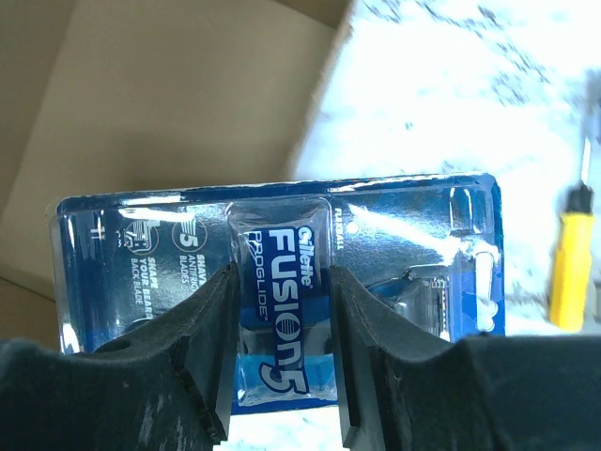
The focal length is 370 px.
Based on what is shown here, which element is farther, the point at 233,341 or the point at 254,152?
the point at 254,152

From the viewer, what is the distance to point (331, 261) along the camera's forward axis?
0.151m

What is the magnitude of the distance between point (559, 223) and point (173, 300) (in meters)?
0.263

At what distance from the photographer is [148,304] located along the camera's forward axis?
0.530 ft

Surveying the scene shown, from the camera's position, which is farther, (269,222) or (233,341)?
(269,222)

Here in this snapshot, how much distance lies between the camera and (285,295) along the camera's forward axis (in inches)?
5.47

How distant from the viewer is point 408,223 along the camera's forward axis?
6.23 inches

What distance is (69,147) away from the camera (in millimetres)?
254

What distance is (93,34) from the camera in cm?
24.8

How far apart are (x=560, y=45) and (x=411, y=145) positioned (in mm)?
123

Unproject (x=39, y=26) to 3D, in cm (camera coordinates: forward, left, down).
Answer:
(24.7, 17.9, -13.7)

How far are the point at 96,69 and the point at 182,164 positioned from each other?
0.088 m

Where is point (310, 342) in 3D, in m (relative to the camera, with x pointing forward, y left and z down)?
(0.141, -0.003, 0.044)

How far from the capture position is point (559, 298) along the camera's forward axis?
10.12 inches

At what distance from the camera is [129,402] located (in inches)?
2.00

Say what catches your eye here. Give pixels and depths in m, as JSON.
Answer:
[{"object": "flat blue blister-packed razor", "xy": [122, 235], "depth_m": 0.160}]

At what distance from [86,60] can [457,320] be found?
0.920ft

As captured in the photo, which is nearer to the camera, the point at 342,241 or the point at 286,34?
the point at 342,241
